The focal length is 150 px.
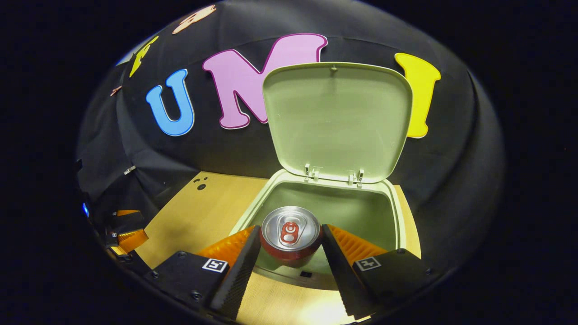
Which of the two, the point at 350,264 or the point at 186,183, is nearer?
the point at 350,264

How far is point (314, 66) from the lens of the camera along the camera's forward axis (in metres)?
0.125

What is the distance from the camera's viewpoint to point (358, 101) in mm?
139

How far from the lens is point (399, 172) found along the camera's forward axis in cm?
44.0

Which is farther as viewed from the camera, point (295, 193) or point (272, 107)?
point (295, 193)

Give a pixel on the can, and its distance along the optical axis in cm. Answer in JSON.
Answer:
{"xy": [289, 235], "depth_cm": 12.2}

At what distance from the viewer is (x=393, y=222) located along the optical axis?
0.132m

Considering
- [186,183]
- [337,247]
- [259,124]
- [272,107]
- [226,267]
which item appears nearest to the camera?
[226,267]

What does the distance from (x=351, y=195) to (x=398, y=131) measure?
0.159m

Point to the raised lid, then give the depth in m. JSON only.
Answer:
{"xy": [336, 122], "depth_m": 0.169}

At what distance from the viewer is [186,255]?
0.197 ft

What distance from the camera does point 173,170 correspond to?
0.727 m

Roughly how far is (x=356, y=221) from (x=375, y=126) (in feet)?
0.781

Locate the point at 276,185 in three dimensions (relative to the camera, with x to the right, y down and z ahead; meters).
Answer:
(-0.021, 0.033, 0.241)

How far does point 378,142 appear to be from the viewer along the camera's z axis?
163 mm

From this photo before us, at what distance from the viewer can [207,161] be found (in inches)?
25.67

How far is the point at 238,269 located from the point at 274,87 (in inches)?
8.26

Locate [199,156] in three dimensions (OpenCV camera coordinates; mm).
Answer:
(-439, -66, 624)

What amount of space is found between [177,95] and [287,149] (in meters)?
0.482
